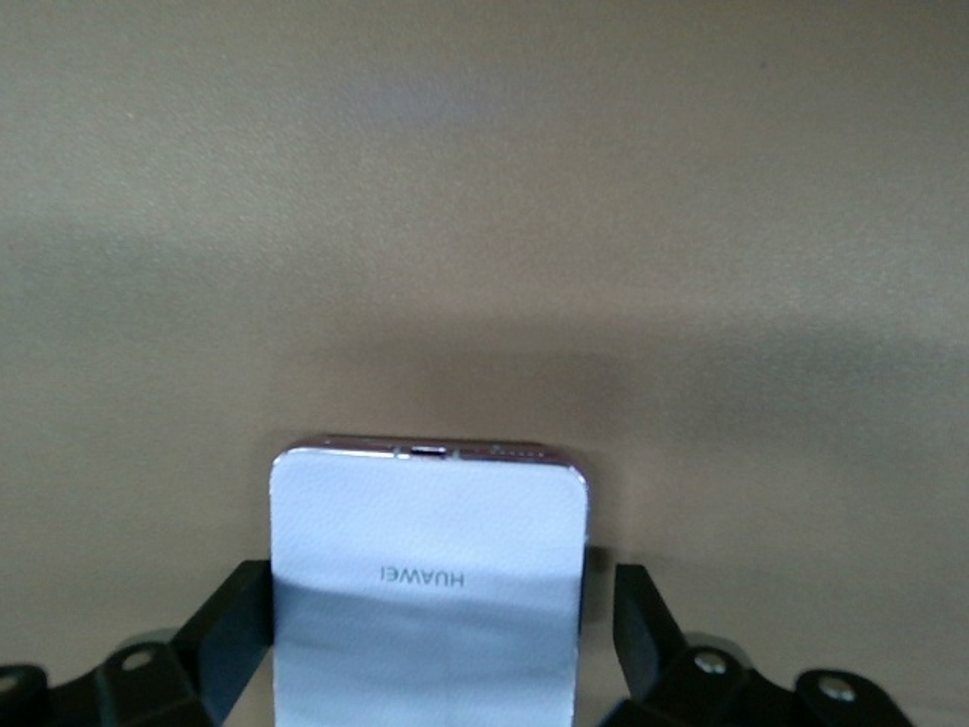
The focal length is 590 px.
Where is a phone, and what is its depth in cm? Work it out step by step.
Pixel: (426, 559)
Opposite edges: (274, 581), (580, 581)
Apparent span = 580 − 274 = 306 px
True span ≈ 7.3 cm
Distance = focal length × true span / apparent span = 590 × 7.3 / 306 = 14.1 cm
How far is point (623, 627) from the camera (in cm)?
13.7
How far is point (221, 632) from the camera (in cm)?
12.2
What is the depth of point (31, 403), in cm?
14.7
